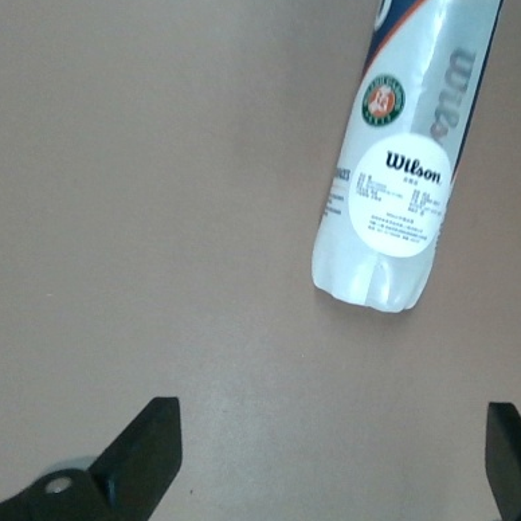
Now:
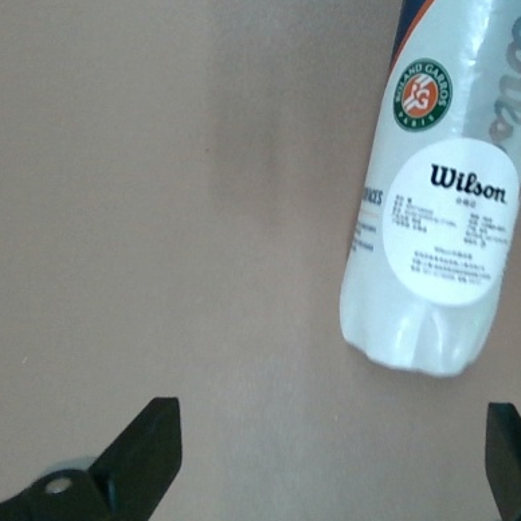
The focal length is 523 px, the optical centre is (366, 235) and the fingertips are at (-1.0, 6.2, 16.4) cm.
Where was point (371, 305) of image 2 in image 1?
[337, 255]
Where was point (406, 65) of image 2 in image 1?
[372, 77]
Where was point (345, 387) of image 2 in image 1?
[312, 329]
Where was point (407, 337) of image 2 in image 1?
[362, 280]
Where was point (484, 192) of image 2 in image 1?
[424, 174]
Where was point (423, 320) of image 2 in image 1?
[375, 267]
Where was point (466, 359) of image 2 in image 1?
[407, 298]
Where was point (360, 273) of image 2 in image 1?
[330, 231]
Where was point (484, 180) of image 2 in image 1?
[425, 165]
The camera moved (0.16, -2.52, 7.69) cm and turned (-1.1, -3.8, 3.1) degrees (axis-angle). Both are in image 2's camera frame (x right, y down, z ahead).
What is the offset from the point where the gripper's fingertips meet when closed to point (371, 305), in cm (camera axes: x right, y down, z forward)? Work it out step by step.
In image 1: (337, 255)
Lens distortion: small
Without the rotation = (337, 255) rotated by (1.1, 3.8, -3.1) degrees = (373, 246)
Disparity in y = 246 - 305 = -59 px
Pixels from centre = 246 - 235 = 11 px
Depth = (focal length * move down - pixels from centre * move ahead) / disparity = (523 * (-2.52) - 11 * 7.69) / (-59) = (-1317.96 - 84.59) / (-59) = -1402.55 / (-59) = 23.8 cm
Right of the camera = (x - centre x) * depth / focal length = (371 - 366) * 23.8 / 523 = 0.2 cm
Down from the camera = (y - centre y) * depth / focal length = (305 - 235) * 23.8 / 523 = 3.2 cm
Offset = (right, down, depth) - fingertips = (0.2, 3.2, 23.8) - (-1.0, 6.2, 16.4) = (1.2, -3.0, 7.4) cm
Between the fingers? no
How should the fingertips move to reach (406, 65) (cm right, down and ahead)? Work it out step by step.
In image 1: (372, 77)
Lens distortion: small
Without the rotation = (372, 77) rotated by (1.1, 3.8, -3.1) degrees = (398, 65)
Disparity in x = 398 - 406 = -8 px, too small to triangulate
Depth: about 22.5 cm
Right of the camera = (x - centre x) * depth / focal length = (406 - 366) * 22.5 / 523 = 1.7 cm
Down from the camera = (y - centre y) * depth / focal length = (65 - 235) * 22.5 / 523 = -7.3 cm
Offset = (right, down, depth) - fingertips = (1.7, -7.3, 22.5) - (-1.0, 6.2, 16.4) = (2.7, -13.5, 6.1) cm
Between the fingers? no
